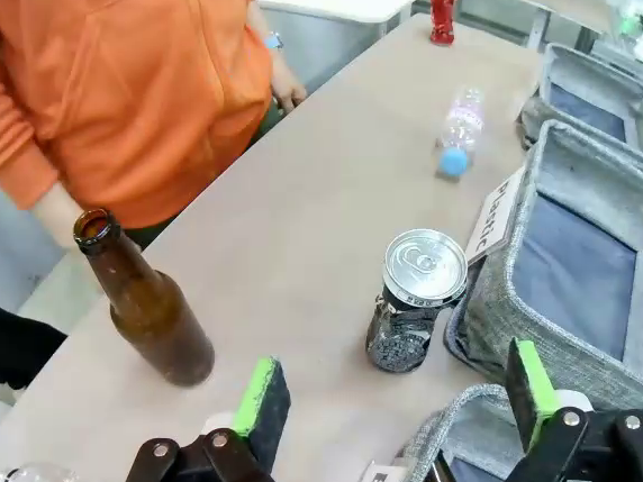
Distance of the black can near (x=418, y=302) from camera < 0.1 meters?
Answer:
No
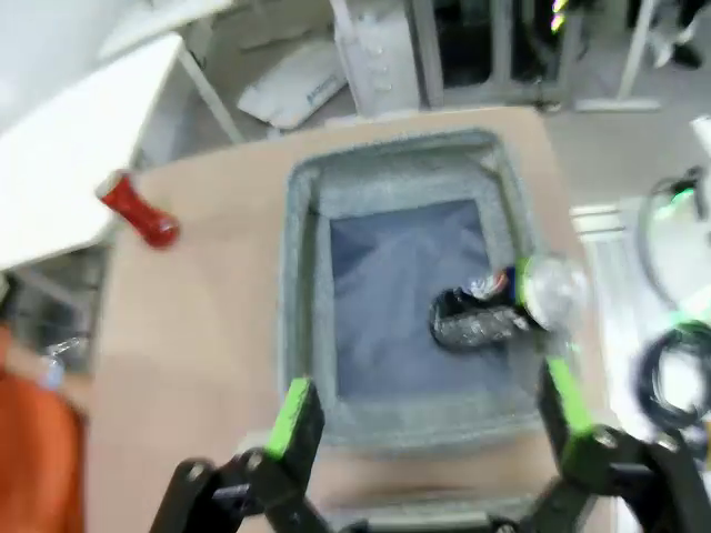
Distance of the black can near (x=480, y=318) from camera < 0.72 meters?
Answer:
Yes
